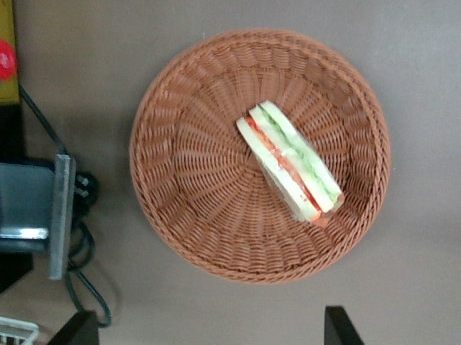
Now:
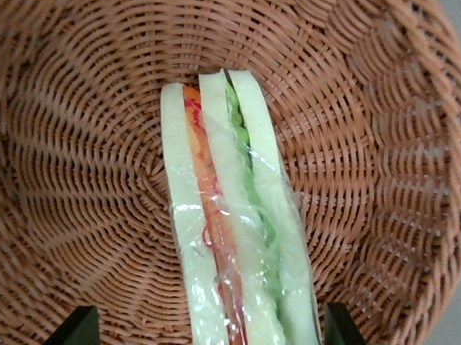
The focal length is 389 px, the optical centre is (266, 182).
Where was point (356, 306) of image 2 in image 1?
[359, 181]
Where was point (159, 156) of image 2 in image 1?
[245, 153]
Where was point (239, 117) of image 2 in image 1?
[272, 119]
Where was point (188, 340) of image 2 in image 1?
[292, 236]
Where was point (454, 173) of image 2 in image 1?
[365, 104]
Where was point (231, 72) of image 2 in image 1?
[262, 104]
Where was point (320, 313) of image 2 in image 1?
[345, 192]
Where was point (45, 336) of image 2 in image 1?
[227, 257]
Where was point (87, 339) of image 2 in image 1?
on the gripper
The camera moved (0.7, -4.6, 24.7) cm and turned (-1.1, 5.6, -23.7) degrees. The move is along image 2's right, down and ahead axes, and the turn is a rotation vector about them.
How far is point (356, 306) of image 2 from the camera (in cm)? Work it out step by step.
Match in image 1: (359, 181)
Lens distortion: small
With the camera's turn undone = (359, 181) rotated by (1.1, -5.6, 23.7) degrees = (315, 203)
Disparity in y = 203 − 306 = -103 px
Pixels from centre = 203 − 182 = 21 px
Depth = (focal length × move down − pixels from centre × move ahead) / disparity = (389 × (-4.6) − 21 × 24.7) / (-103) = (-1789.4 − 518.7) / (-103) = -2308.1 / (-103) = 22.4 cm
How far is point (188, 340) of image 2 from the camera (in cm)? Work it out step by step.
Match in image 1: (292, 236)
Lens distortion: small
With the camera's turn undone = (292, 236) rotated by (1.1, -5.6, 23.7) degrees = (233, 227)
Disparity in y = 227 − 340 = -113 px
Pixels from centre = 227 − 182 = 45 px
Depth = (focal length × move down − pixels from centre × move ahead) / disparity = (389 × (-4.6) − 45 × 24.7) / (-113) = (-1789.4 − 1111.5) / (-113) = -2900.9 / (-113) = 25.7 cm
